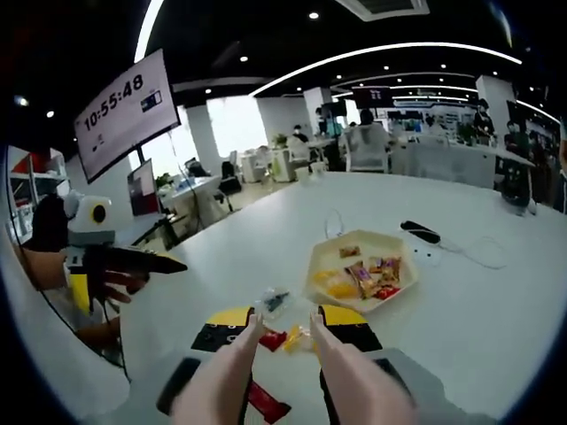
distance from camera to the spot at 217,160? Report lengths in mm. 4561 millimetres
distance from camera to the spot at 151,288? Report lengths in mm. 396 millimetres
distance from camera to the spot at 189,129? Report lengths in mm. 3775 millimetres
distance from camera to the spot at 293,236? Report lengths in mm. 717 millimetres
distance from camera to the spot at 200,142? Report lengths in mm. 4100 millimetres
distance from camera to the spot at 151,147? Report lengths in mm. 3236 millimetres
